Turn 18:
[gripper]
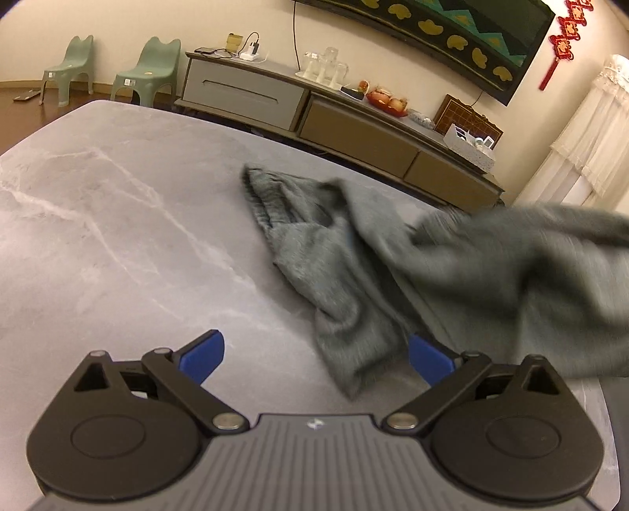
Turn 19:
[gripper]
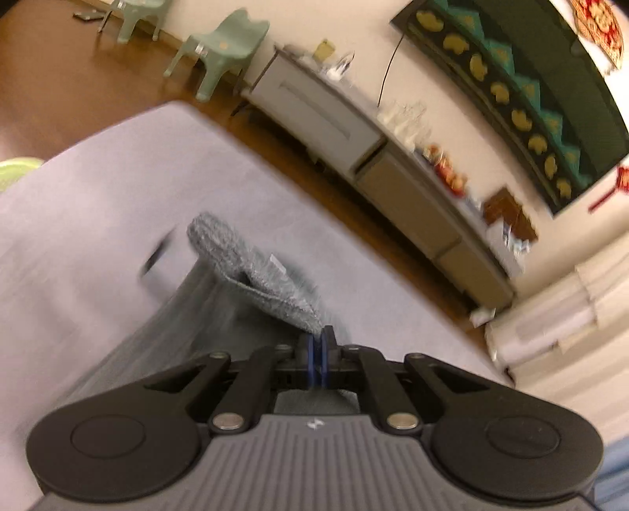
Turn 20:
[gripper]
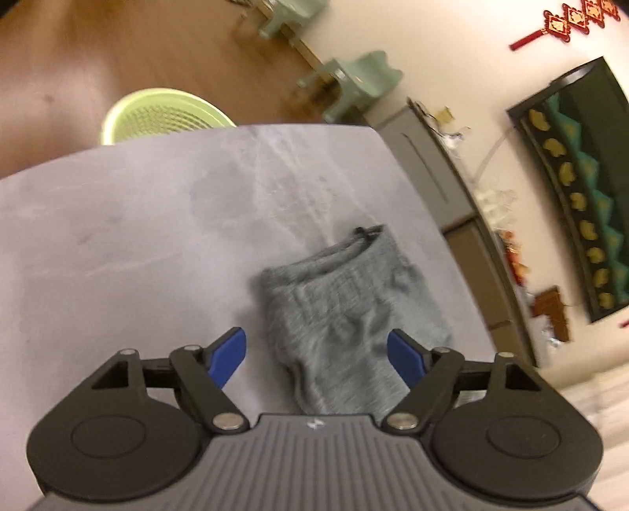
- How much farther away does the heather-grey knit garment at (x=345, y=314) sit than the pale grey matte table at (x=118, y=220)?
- 8.3 cm
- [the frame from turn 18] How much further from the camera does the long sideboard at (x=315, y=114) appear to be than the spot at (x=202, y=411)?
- 114.1 cm
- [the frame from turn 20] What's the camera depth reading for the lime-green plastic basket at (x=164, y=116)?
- 45.7 cm
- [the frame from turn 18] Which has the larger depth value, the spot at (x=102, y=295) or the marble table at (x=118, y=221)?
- the marble table at (x=118, y=221)
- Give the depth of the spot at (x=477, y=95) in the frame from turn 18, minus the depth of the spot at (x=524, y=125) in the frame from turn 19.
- 23.5 cm
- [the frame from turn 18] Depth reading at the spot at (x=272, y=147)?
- 46.6 cm
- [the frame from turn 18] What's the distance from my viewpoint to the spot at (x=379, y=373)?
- 24.3 cm
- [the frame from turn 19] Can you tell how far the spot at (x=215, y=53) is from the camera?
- 106.7 cm
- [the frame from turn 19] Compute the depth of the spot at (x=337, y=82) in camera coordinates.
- 114.6 cm
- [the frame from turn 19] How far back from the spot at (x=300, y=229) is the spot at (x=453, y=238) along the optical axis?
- 89.4 cm
